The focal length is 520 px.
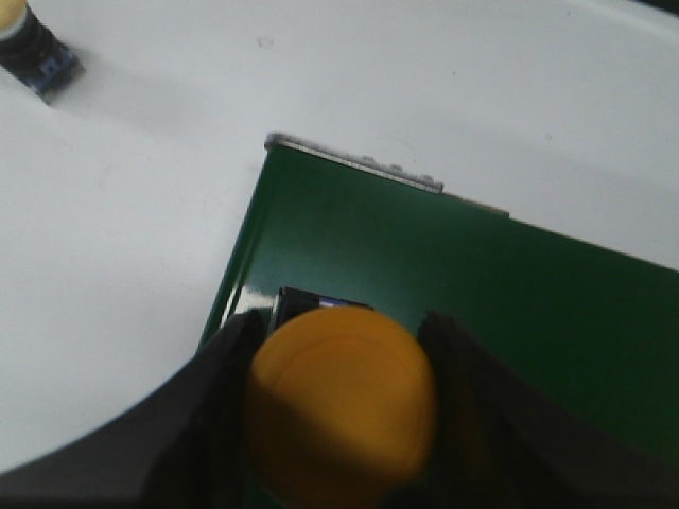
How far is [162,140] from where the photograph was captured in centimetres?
28.7

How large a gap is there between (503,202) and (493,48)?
0.327 ft

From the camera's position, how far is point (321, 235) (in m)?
0.220

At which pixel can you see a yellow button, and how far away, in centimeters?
(340, 415), 10.2 centimeters

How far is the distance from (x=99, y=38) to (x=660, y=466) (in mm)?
319

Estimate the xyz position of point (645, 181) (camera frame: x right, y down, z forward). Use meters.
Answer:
(0.187, -0.030, 0.322)

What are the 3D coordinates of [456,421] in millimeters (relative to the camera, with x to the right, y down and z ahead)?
(22, 36, 99)

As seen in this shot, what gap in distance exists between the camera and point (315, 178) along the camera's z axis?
0.224 m

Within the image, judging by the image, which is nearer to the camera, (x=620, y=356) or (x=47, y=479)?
(x=47, y=479)

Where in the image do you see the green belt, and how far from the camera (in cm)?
(477, 298), 22.4 cm

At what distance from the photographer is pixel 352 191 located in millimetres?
225

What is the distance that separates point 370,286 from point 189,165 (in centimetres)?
13.1

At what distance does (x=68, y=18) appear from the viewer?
0.965ft

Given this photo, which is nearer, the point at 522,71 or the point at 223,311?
the point at 223,311

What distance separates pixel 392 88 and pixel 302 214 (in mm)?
130

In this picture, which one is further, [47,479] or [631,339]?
[631,339]

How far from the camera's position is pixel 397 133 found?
30.7 cm

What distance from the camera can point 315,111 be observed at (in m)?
0.303

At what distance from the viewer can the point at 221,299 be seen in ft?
0.697
